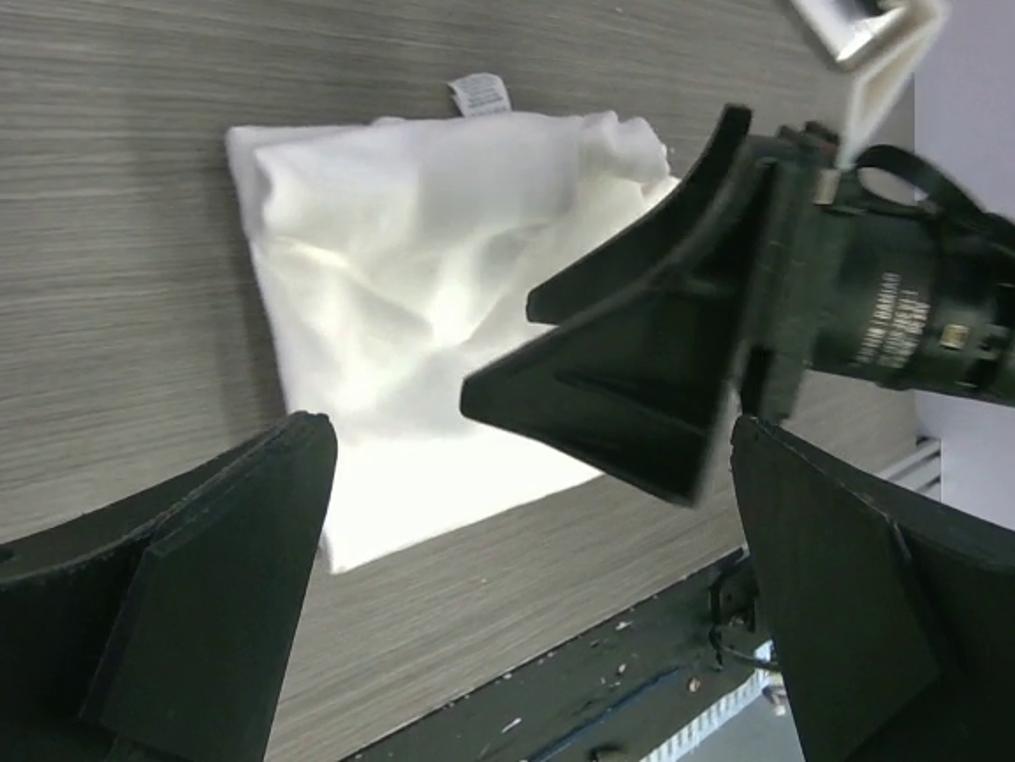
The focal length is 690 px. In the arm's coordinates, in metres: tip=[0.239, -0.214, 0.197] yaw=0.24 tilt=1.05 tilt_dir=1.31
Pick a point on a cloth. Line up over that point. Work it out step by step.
Cloth: pixel (401, 238)
Spot straight below the gripper: (284, 386)
Offset right in the image ≈ 0.042 m
Offset up in the image ≈ 0.059 m
Image right, in the arm's axes = (cos(yaw), sin(yaw)) = (cos(0.24), sin(0.24)) = (0.971, 0.238)
Image up, in the arm's axes = (-sin(yaw), cos(yaw)) = (-0.238, 0.971)
Move = offset right × image right + offset up × image up = 0.042 × (0.971, 0.238) + 0.059 × (-0.238, 0.971) = (0.027, 0.067) m
New position = tip + move = (0.239, -0.214) + (0.027, 0.067) = (0.266, -0.147) m
Length of the move = √(0.027² + 0.067²) = 0.072 m
Lined up before the move (within 0.02 m)? 0.072 ≥ 0.02, so no
